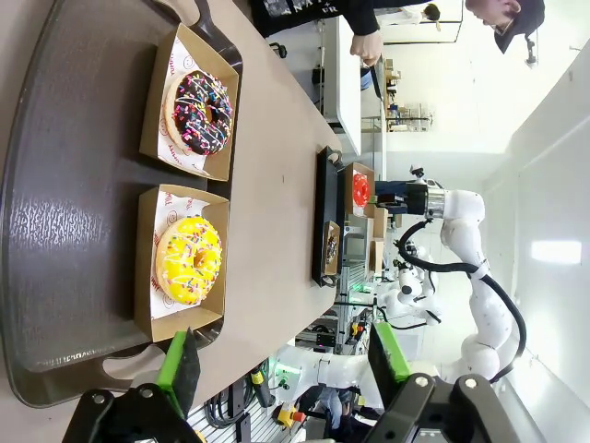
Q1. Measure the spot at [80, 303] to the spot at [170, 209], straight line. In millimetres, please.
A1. 133 millimetres

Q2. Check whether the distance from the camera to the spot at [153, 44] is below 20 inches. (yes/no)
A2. Yes

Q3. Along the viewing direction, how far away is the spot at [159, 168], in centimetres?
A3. 32.2 centimetres

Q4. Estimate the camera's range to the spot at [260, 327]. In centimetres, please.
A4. 58.1 centimetres

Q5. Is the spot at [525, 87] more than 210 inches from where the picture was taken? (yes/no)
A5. No

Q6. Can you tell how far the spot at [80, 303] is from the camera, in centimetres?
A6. 23.3 centimetres

